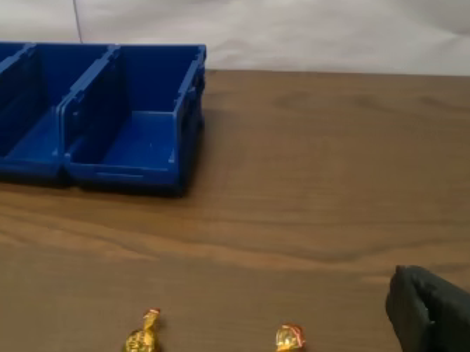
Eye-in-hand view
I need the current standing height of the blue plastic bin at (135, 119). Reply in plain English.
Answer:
In this pose, the height of the blue plastic bin at (135, 119) is 8.3 centimeters.
